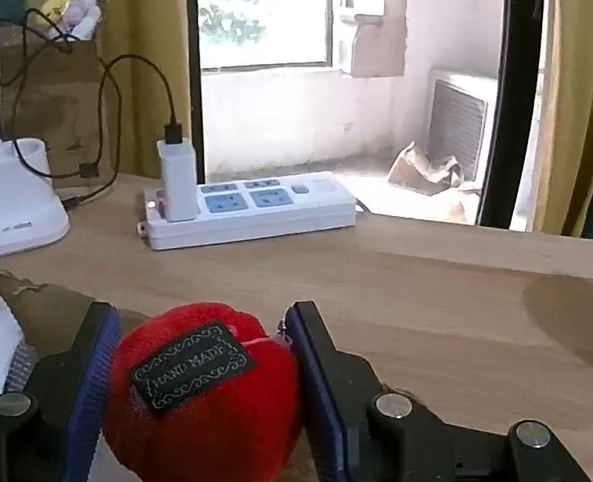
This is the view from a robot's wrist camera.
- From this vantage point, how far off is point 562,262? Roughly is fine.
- 0.39 m
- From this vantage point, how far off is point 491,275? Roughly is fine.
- 0.38 m
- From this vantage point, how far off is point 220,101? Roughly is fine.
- 2.24 m
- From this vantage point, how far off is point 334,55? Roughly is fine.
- 2.34 m
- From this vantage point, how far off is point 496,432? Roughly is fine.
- 0.24 m
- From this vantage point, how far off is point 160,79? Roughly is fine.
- 0.52 m
